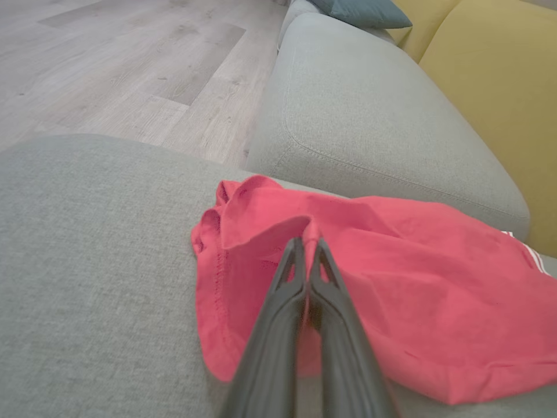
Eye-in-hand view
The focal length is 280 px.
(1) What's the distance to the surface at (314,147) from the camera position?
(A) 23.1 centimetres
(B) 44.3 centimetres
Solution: B
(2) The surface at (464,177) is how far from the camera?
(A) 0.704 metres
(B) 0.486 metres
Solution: B
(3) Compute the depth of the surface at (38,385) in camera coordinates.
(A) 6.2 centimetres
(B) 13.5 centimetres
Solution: B
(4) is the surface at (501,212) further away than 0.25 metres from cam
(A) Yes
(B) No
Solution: A
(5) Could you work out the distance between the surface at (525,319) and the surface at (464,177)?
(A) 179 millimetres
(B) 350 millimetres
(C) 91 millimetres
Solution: B
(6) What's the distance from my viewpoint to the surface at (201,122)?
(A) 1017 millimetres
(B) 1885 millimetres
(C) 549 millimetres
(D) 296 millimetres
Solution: A
